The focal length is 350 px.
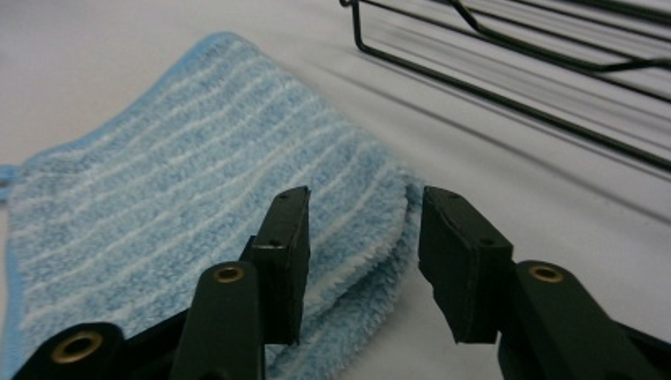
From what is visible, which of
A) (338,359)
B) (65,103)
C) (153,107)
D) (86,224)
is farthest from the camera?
(65,103)

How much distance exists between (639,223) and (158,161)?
217 mm

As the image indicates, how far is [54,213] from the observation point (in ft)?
0.548

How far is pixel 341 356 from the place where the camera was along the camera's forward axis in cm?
10.3

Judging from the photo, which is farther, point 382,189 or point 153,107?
point 153,107

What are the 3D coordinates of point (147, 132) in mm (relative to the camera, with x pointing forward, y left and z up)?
(186, 100, 30)

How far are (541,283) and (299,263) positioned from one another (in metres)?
0.048

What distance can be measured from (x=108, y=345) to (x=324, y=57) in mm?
197

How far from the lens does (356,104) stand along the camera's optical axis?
19.3 cm

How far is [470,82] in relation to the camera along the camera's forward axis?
195 mm

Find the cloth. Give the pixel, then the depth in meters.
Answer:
(179, 184), 0.167 meters

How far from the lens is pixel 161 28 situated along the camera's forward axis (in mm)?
253

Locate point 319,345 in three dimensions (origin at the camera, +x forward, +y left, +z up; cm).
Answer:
(10.4, 0.5, -4.6)

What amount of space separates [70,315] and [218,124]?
102 millimetres

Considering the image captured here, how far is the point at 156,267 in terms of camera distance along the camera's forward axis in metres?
0.136

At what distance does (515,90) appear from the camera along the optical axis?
18.9 centimetres

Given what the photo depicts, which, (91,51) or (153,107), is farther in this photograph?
(91,51)

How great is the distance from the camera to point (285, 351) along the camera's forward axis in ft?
0.334
